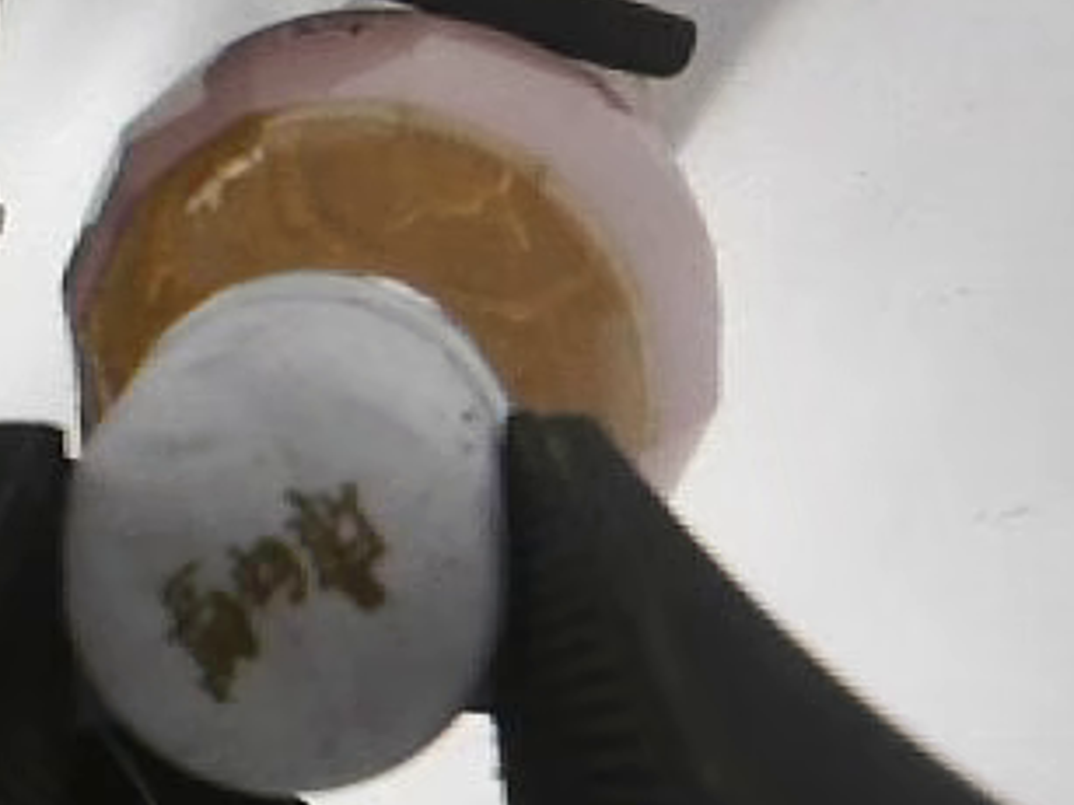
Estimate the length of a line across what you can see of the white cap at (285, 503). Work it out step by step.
Physical size ≈ 3.4 cm
Edge pixels: (274, 796), (294, 272)
Size in the image = √((294 - 274)² + (796 - 272)²) = 524 px
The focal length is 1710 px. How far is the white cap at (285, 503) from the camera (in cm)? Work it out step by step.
Distance from the camera = focal length · physical size / size in the image = 1710 · 3.4 / 524 = 11.1 cm
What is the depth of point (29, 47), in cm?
33.9
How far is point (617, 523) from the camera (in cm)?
10.0
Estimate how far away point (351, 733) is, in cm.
10.8
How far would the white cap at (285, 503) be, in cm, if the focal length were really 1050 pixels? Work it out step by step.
Distance from the camera = focal length · physical size / size in the image = 1050 · 3.4 / 524 = 6.8 cm
